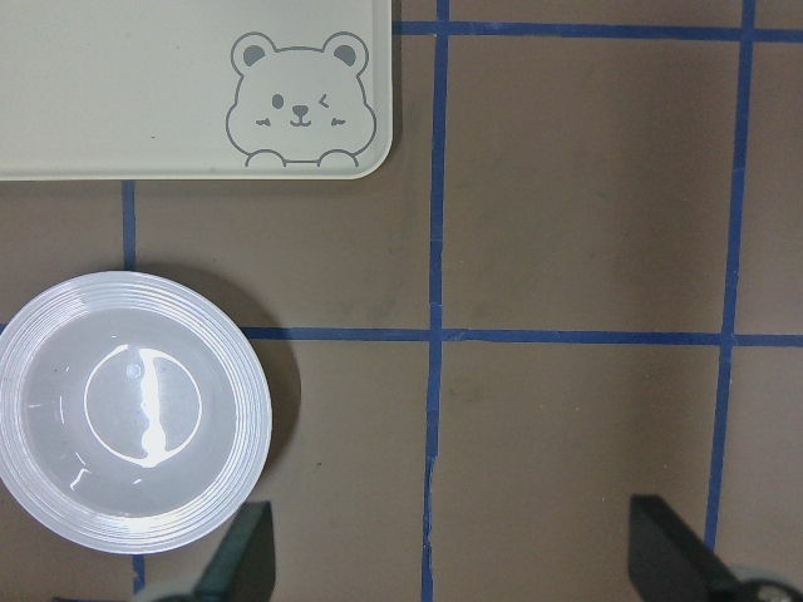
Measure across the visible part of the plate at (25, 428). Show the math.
Real size ≈ 22.7 cm
Edge pixels: (136, 272), (136, 554)
Apparent size = 554 − 272 = 282 px
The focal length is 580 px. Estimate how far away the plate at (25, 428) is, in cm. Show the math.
Depth = focal length × real size / apparent size = 580 × 22.7 / 282 = 46.7 cm
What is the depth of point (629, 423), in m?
0.48
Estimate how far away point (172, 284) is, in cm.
43.6
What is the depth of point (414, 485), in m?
0.49
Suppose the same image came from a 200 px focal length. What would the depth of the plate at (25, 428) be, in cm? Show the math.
Depth = focal length × real size / apparent size = 200 × 22.7 / 282 = 16.1 cm
